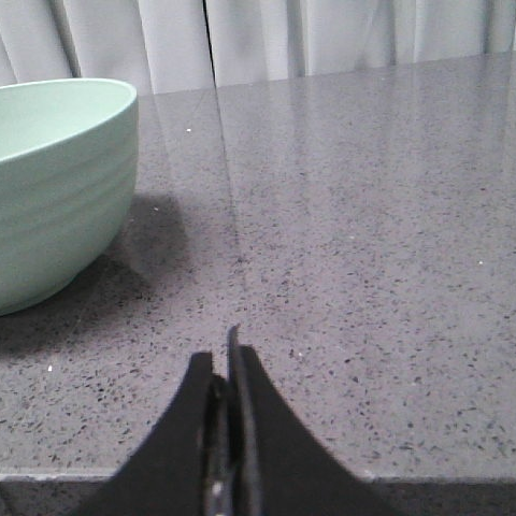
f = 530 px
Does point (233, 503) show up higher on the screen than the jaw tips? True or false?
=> false
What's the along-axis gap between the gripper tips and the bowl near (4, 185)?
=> 108 millimeters
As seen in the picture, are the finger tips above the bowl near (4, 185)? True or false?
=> false
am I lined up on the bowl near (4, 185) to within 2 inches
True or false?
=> false
